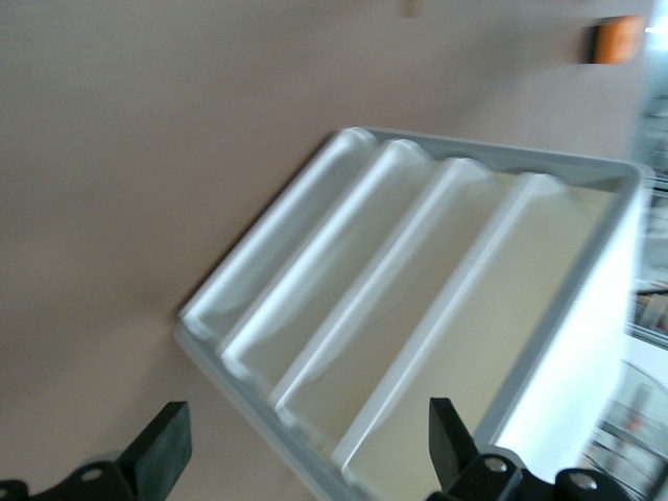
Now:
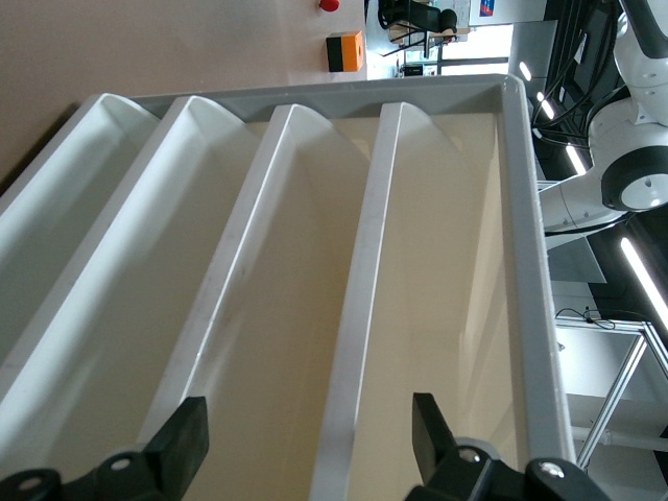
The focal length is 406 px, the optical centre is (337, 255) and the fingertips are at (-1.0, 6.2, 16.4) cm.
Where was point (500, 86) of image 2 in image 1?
[627, 176]
